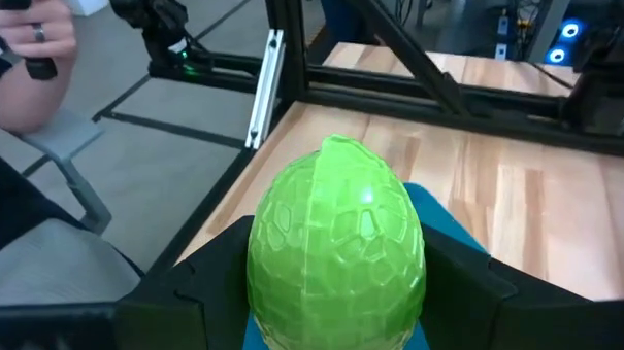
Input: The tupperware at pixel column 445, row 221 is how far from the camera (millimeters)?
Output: Around 255 mm.
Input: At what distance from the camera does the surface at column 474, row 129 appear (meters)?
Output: Around 0.409 m.
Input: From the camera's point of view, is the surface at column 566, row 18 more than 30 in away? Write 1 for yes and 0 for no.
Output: 1
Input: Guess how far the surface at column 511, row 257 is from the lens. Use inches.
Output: Around 11.8 in.
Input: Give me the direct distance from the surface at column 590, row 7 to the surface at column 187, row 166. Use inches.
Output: Around 72.5 in.
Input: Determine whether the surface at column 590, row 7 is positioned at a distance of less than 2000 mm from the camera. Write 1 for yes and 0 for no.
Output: 1
